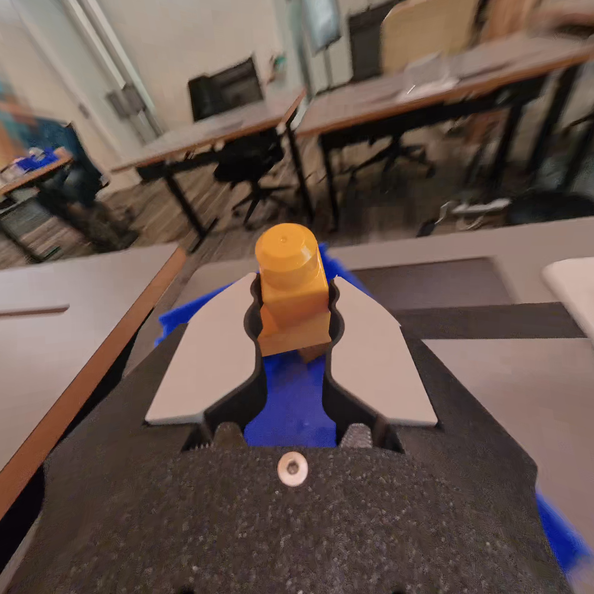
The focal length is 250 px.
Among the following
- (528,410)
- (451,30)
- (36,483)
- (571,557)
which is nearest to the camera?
(571,557)

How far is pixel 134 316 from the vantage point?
0.396 metres

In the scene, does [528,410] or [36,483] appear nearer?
[528,410]

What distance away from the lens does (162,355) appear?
78 millimetres

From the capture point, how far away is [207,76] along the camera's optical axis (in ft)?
6.304

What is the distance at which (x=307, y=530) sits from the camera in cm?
4.1

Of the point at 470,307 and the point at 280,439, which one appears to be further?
the point at 470,307

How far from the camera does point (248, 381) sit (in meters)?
0.070

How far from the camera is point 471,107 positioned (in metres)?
1.143

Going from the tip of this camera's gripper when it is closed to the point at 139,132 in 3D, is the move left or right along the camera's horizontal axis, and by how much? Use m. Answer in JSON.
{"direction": "left", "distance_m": 2.572}

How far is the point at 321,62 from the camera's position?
4.041 metres

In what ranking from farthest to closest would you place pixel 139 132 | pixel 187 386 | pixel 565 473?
1. pixel 139 132
2. pixel 565 473
3. pixel 187 386

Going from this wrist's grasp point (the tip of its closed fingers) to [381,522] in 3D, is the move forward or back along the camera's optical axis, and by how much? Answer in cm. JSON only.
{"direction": "back", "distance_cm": 10.1}

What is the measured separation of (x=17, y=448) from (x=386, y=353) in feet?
1.306

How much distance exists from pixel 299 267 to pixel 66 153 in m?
3.635

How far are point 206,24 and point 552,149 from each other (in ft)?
13.331

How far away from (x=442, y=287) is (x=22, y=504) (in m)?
0.557

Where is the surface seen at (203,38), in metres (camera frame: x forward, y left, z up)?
(3.265, 1.226, 3.386)

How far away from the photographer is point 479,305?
305 mm

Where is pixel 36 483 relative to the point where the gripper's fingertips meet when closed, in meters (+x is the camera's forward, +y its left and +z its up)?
(0.142, 0.298, -0.223)

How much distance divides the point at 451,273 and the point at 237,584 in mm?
395

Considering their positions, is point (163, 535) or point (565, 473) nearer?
point (163, 535)

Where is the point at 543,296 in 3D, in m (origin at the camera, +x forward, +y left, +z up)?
(0.291, -0.288, 0.001)

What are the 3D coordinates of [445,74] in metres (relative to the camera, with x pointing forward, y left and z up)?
(1.160, -0.689, 1.036)

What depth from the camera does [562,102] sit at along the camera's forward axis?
126.8 centimetres

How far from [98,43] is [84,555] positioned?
18.002ft

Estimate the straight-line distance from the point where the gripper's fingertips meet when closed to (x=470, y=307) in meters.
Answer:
0.270
